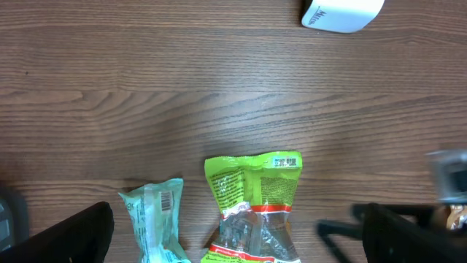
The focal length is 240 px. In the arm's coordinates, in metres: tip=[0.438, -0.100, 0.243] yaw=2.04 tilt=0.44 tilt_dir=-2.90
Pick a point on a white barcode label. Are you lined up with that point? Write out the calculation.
White barcode label: pixel (166, 194)
Going straight down, the gripper lands at: (214, 150)
Error right in the picture ≈ -0.066 m
Error up in the picture ≈ -0.057 m
Picture right, in the arm's axes = (cos(yaw), sin(yaw)) = (cos(2.04), sin(2.04)) = (-0.452, 0.892)
Picture up, in the arm's axes = (-sin(yaw), cos(yaw)) = (-0.892, -0.452)
Move = error right × picture right + error up × picture up = -0.066 × (-0.452, 0.892) + (-0.057) × (-0.892, -0.452) = (0.081, -0.033) m
Goal = tip + move = (0.438, -0.100) + (0.081, -0.033) = (0.519, -0.133) m
Length of the move = √(0.081² + (-0.033)²) = 0.087 m
Lined up (within 0.02 m)? 0.087 ≥ 0.02, so no
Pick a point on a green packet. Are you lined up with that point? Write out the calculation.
Green packet: pixel (151, 201)
Going straight down, the gripper lands at: (214, 150)
Error right in the picture ≈ -0.083 m
Error up in the picture ≈ -0.064 m
Picture right, in the arm's axes = (cos(yaw), sin(yaw)) = (cos(2.04), sin(2.04)) = (-0.452, 0.892)
Picture up, in the arm's axes = (-sin(yaw), cos(yaw)) = (-0.892, -0.452)
Move = error right × picture right + error up × picture up = -0.083 × (-0.452, 0.892) + (-0.064) × (-0.892, -0.452) = (0.095, -0.045) m
Goal = tip + move = (0.438, -0.100) + (0.095, -0.045) = (0.533, -0.145) m
Length of the move = √(0.095² + (-0.045)²) = 0.105 m
Lined up (within 0.02 m)? 0.105 ≥ 0.02, so no
